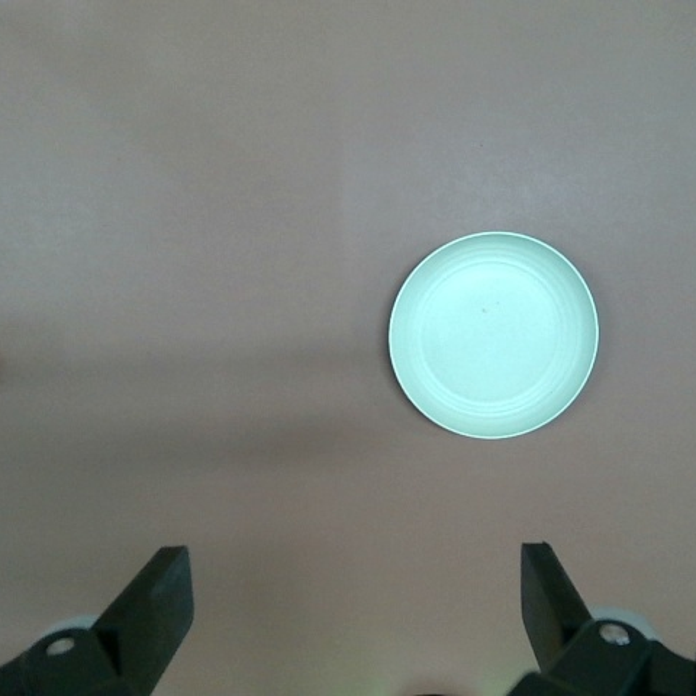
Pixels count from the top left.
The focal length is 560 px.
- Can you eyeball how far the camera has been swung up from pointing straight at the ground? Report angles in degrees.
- around 11°
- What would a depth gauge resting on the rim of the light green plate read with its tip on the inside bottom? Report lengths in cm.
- around 1.4 centimetres
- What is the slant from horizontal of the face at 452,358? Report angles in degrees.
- around 2°
